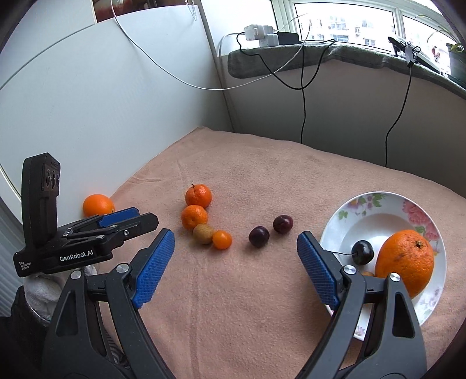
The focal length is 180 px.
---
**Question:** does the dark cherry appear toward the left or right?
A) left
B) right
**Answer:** B)

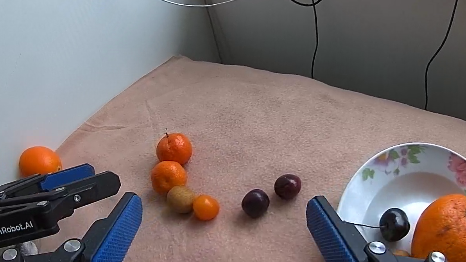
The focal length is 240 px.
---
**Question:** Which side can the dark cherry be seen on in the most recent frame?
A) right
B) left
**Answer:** A)

